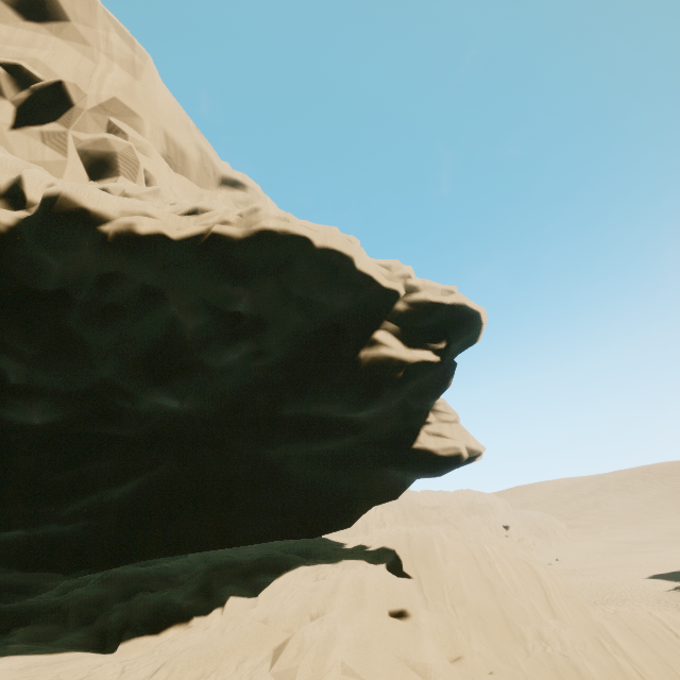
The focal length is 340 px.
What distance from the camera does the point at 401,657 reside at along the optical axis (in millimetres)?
5492

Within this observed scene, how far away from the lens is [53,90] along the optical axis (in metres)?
17.0

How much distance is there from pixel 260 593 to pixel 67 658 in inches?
152

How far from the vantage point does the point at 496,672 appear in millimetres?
7605

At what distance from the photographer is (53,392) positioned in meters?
7.92

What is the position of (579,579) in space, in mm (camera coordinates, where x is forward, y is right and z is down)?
(36406, 25655, 25655)

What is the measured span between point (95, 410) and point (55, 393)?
0.90m

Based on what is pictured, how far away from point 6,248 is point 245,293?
4.46 metres

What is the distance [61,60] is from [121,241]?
64.8 feet

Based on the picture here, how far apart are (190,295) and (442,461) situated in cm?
923

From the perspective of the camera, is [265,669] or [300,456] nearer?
[265,669]

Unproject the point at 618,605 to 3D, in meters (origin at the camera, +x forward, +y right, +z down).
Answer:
(25.06, 20.56, 19.54)

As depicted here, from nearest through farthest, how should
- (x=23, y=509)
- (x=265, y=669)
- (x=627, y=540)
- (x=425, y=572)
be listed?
(x=265, y=669) < (x=23, y=509) < (x=425, y=572) < (x=627, y=540)

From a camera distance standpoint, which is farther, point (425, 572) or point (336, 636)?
point (425, 572)

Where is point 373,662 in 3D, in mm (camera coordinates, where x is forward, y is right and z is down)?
(4996, 492, 4738)

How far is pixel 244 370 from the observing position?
9.43 meters

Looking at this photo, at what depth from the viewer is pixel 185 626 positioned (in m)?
8.14

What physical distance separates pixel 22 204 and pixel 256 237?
17.6ft

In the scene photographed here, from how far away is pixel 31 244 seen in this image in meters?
6.64

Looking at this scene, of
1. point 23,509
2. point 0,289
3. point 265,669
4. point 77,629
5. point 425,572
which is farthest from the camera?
point 425,572

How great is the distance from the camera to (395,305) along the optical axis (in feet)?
32.2

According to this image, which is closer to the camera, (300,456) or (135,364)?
(135,364)

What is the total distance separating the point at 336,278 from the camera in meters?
8.73
